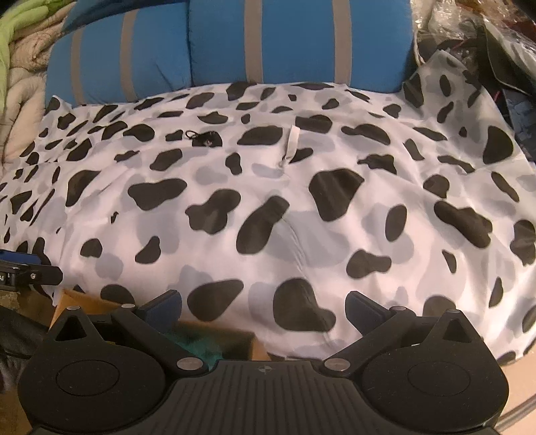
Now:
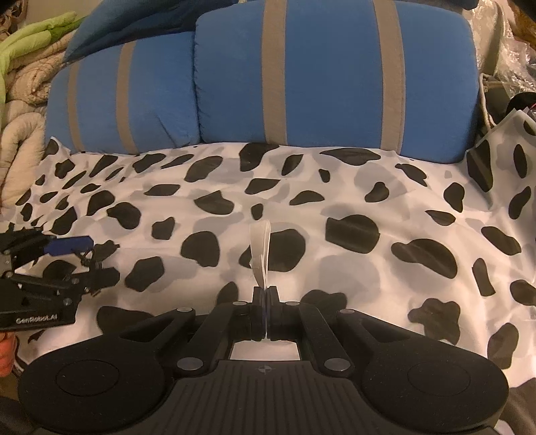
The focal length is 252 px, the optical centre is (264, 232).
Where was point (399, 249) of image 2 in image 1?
[346, 129]
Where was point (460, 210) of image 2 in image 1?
[396, 117]
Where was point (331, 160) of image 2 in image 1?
[297, 88]
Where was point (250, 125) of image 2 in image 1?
[234, 69]
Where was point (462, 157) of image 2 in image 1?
[400, 88]
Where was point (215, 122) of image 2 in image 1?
[206, 69]
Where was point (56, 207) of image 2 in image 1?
[64, 148]
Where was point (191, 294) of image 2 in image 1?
[205, 162]
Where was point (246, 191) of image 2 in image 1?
[235, 110]
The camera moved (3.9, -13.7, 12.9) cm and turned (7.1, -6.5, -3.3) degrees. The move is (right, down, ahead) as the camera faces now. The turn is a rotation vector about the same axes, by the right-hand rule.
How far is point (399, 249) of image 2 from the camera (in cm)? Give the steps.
In image 1: (346, 129)
Lens distortion: too large to triangulate
Depth by eye ≈ 26.0 cm
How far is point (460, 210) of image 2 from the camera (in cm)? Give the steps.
In image 1: (396, 117)
Lens distortion: too large to triangulate
Depth by eye ≈ 29.7 cm
